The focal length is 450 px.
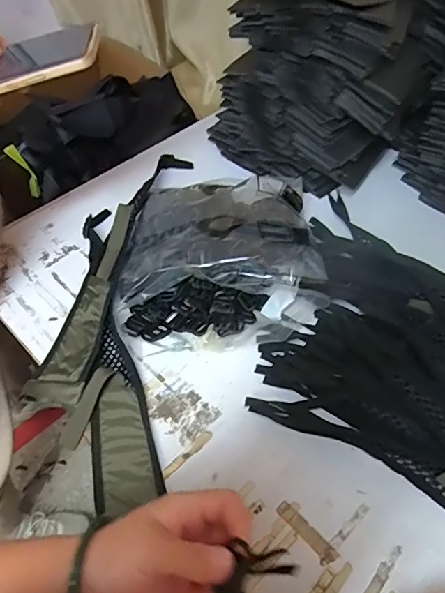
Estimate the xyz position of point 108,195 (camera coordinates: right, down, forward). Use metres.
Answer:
(-0.183, -0.162, 0.721)

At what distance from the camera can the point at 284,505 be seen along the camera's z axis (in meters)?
0.455

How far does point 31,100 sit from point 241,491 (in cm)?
135.3

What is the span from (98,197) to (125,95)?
0.405m

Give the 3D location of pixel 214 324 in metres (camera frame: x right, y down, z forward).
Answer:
(-0.010, 0.035, 0.557)

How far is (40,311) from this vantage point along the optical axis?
1.965ft

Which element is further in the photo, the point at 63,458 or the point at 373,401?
the point at 63,458

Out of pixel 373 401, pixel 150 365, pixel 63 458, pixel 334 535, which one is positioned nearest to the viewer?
pixel 334 535

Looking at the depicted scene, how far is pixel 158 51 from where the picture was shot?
1.337m

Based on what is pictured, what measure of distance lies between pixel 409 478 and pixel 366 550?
3.29 inches

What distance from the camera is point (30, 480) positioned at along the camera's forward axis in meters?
1.172

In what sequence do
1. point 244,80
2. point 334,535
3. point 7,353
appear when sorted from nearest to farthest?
point 334,535 < point 244,80 < point 7,353

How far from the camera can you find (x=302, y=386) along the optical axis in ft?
1.703

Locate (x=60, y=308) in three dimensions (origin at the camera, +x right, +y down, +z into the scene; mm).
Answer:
(-218, 15, 603)

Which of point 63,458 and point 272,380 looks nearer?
point 272,380

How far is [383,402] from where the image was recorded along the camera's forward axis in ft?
1.598

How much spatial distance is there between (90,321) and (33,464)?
2.681 ft

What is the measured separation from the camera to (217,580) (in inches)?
10.90

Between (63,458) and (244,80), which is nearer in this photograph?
(244,80)

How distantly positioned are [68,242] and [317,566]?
0.521 meters

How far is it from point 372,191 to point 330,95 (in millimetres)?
198

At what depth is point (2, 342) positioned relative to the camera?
0.970m

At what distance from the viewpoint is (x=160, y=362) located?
550 mm
